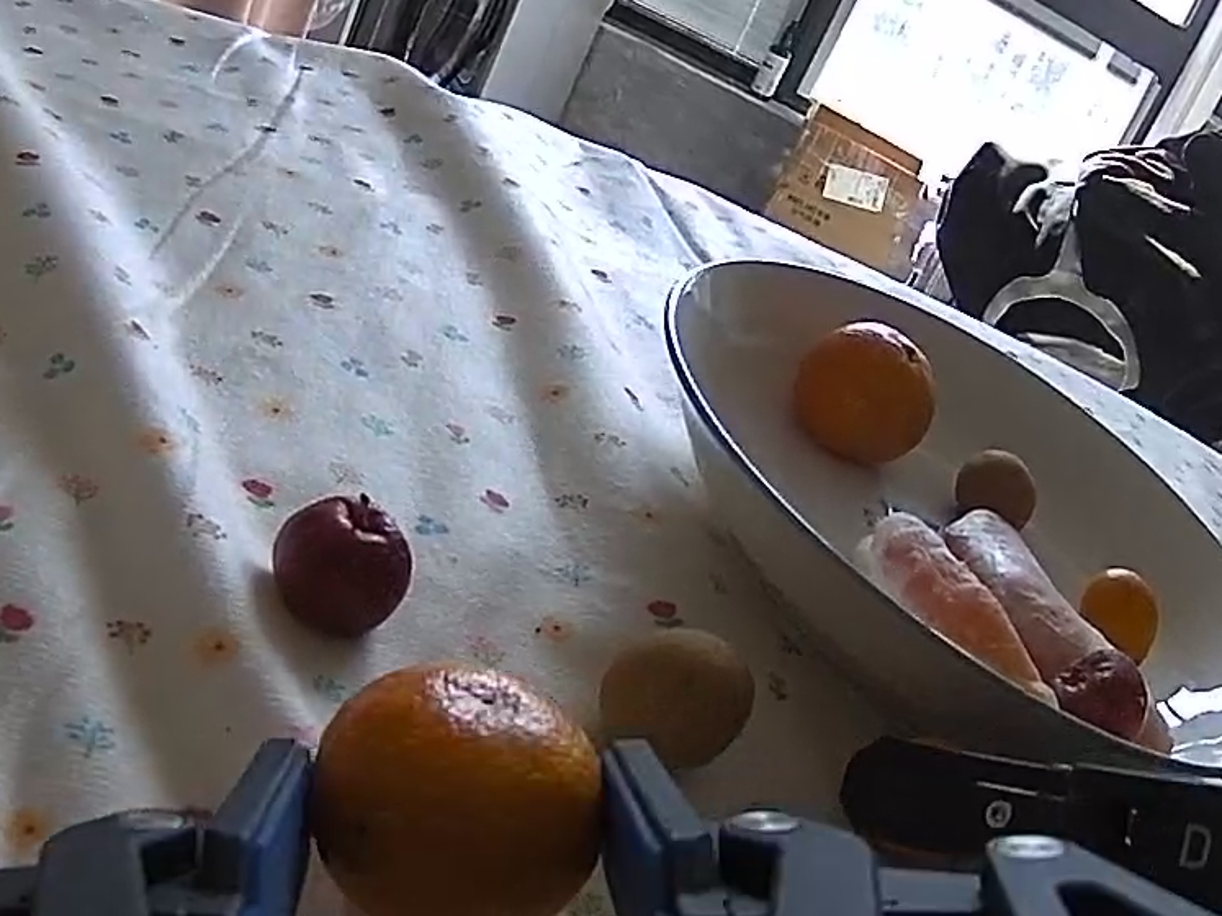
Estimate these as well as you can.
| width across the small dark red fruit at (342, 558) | 2.4 cm |
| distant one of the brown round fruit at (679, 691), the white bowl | the white bowl |
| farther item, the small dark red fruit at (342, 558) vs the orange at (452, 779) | the small dark red fruit |
